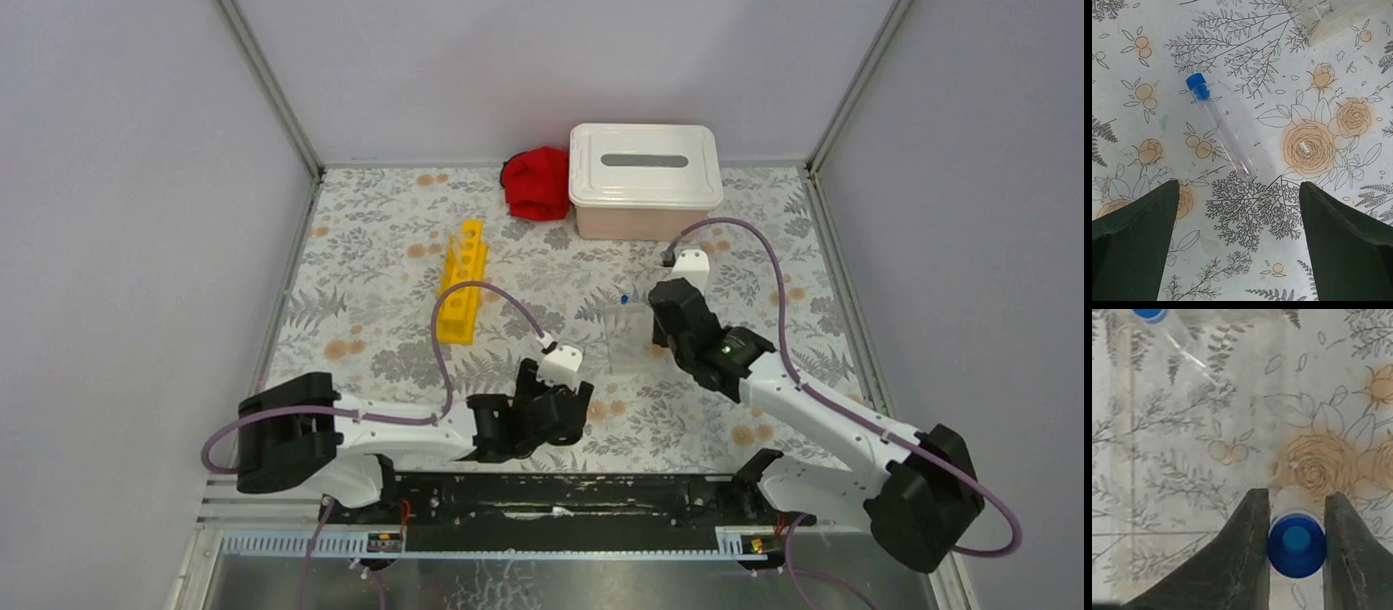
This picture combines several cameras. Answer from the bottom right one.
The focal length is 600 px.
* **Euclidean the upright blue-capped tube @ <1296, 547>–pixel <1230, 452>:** 16.3cm
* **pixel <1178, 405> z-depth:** 29.4cm
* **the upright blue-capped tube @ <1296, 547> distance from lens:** 12.9cm
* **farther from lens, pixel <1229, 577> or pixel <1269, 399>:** Pixel <1269, 399>
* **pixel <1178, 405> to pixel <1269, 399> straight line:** 4.4cm
